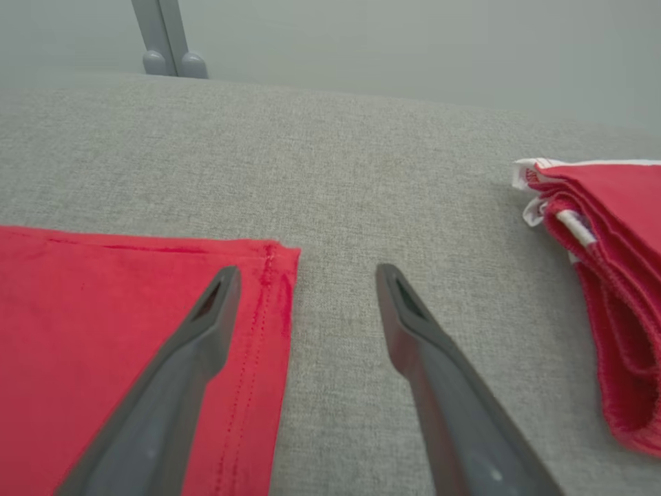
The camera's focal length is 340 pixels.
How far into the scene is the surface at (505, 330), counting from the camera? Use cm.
16.4 centimeters.
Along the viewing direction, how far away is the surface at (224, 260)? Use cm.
15.8 centimeters or so.
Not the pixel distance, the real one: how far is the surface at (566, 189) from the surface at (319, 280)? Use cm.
I'd say 12.5 centimeters.
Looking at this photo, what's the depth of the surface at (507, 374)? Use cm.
15.2 centimeters, roughly.
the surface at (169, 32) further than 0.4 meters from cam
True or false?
true
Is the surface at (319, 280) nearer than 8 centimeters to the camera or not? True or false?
false
